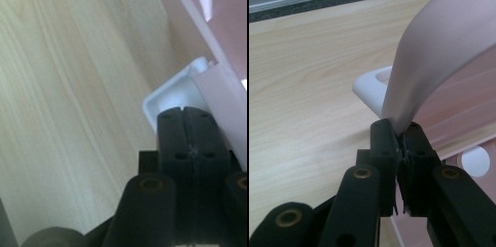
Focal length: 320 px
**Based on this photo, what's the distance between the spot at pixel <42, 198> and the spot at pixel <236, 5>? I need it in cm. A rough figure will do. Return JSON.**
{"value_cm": 19}

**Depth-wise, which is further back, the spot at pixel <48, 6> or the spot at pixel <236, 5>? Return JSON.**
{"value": "spot at pixel <48, 6>"}

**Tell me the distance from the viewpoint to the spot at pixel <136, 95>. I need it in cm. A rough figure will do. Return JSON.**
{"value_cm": 22}

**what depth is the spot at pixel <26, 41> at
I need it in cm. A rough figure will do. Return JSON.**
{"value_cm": 25}

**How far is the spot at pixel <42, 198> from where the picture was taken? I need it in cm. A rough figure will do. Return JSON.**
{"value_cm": 24}

